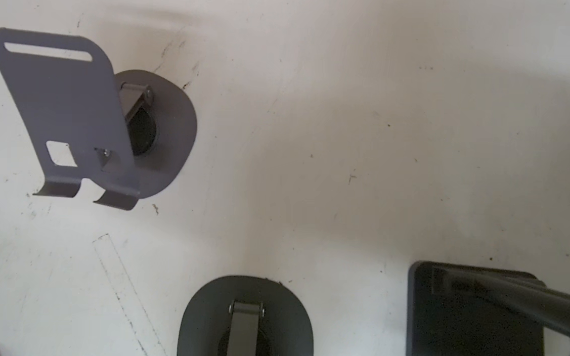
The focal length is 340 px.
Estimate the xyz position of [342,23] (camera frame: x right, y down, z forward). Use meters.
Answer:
(0.038, -0.100, 0.248)

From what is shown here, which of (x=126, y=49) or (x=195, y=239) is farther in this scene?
(x=126, y=49)

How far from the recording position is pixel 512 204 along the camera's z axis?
0.741 feet

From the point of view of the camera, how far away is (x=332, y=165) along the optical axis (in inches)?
8.94

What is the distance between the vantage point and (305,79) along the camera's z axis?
0.239 m

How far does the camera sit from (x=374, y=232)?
0.719 feet

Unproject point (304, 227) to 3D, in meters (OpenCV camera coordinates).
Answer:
(0.011, 0.030, 0.218)

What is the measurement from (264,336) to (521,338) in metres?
0.144

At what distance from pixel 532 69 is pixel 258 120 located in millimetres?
180

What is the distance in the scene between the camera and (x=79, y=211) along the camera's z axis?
8.46 inches

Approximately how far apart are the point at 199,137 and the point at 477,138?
18.0 cm

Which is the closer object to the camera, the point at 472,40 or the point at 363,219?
the point at 363,219

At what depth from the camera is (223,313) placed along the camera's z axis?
0.204 meters

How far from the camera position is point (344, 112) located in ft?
0.769

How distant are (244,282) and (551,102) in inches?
8.76

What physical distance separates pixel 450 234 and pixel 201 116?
0.174m

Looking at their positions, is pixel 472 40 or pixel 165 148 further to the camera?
pixel 472 40

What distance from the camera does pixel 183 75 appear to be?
236 millimetres

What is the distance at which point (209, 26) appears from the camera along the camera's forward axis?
0.803ft

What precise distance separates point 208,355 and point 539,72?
27.0 cm

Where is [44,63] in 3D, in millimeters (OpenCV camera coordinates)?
(-106, -47, 140)
